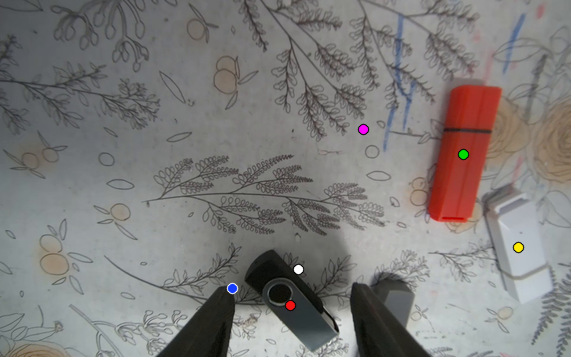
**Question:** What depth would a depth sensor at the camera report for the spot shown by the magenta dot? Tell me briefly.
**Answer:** Close to 88 mm.

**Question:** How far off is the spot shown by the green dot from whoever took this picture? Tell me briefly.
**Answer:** Looks like 85 mm.

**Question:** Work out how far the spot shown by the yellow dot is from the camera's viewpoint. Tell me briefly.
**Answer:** Somewhere near 95 mm.

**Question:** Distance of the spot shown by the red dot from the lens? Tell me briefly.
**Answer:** The depth is 92 mm.

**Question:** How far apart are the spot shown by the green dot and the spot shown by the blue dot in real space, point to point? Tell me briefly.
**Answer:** I get 121 mm.

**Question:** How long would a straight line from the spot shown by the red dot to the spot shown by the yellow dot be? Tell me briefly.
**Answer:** That's roughly 111 mm.

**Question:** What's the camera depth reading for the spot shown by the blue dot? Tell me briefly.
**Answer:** Depth: 102 mm.

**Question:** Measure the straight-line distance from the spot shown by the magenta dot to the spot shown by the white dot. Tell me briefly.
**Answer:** Close to 70 mm.

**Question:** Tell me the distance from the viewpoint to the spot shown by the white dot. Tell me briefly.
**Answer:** Roughly 101 mm from the viewpoint.

